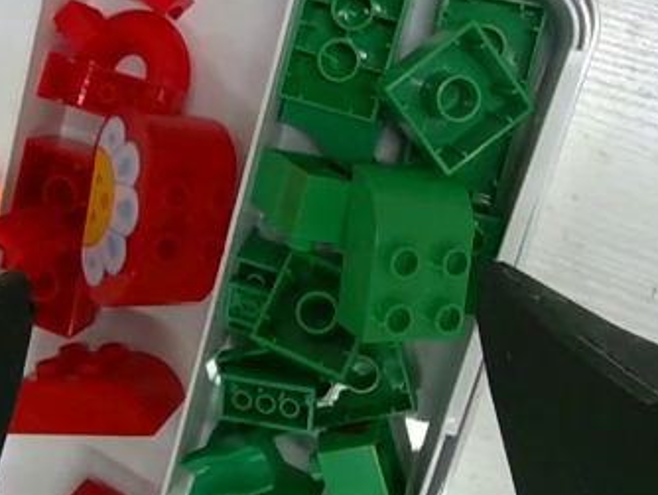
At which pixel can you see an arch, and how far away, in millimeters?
(119, 60), 260 millimeters

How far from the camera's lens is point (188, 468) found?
268 millimetres

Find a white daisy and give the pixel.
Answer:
[119, 208]

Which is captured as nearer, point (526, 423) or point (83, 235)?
point (526, 423)

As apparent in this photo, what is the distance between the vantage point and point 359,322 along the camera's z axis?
0.220 metres

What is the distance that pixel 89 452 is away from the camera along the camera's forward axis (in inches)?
11.83

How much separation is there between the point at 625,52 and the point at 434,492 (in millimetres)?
150

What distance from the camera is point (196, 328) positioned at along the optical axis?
0.281 metres

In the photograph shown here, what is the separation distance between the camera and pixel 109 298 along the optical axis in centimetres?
23.7

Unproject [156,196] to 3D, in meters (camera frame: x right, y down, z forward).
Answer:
(-0.051, -0.015, 0.227)

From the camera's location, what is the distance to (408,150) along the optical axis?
0.241 m

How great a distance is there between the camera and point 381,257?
21.4cm

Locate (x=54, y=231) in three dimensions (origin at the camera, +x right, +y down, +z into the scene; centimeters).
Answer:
(-8.9, -0.5, 24.9)

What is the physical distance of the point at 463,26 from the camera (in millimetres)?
212

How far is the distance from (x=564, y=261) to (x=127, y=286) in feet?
0.471

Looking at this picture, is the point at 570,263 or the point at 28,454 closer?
the point at 570,263

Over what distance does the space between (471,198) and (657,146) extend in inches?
2.77

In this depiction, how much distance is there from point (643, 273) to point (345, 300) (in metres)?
0.105

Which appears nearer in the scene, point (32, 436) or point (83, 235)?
point (83, 235)
